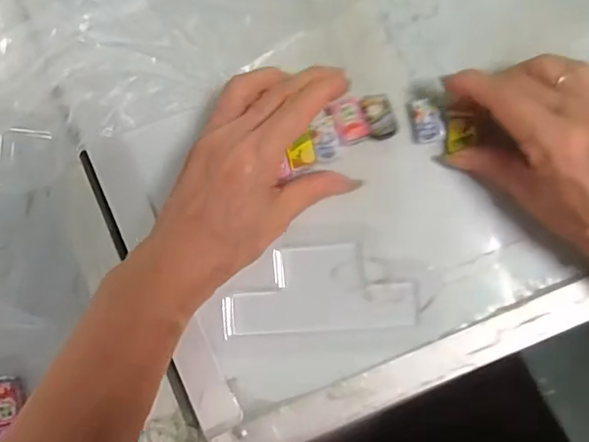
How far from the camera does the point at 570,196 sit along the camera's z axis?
253 mm

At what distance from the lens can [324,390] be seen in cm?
32.6

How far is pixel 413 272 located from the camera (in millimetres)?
320

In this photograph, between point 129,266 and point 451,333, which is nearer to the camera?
point 129,266

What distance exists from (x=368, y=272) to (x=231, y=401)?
11.6 cm

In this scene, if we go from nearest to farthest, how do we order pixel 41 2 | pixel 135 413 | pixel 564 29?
pixel 135 413 < pixel 564 29 < pixel 41 2

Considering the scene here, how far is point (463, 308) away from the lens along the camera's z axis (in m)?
0.313

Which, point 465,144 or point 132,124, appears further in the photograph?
point 132,124

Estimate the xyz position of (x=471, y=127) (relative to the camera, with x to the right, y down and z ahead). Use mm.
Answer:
(106, -56, 307)

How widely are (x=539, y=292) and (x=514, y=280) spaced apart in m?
0.016

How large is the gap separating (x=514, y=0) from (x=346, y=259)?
191mm

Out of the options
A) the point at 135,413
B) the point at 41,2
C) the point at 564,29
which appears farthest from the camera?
the point at 41,2

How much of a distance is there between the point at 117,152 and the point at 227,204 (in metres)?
0.114

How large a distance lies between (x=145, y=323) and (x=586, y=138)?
0.230 m

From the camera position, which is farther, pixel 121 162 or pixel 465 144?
pixel 121 162

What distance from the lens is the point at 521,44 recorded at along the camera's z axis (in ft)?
1.015

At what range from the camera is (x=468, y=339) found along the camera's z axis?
1.023ft

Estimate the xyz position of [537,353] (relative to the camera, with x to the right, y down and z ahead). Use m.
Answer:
(0.477, 0.259, 1.010)

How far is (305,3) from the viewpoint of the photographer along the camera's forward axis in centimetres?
32.8

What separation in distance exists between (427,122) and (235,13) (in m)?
0.138

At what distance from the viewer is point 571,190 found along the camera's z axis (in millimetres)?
251

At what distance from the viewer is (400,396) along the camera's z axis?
0.320 metres

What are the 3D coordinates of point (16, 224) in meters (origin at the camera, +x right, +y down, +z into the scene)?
(-0.176, 0.001, 0.354)
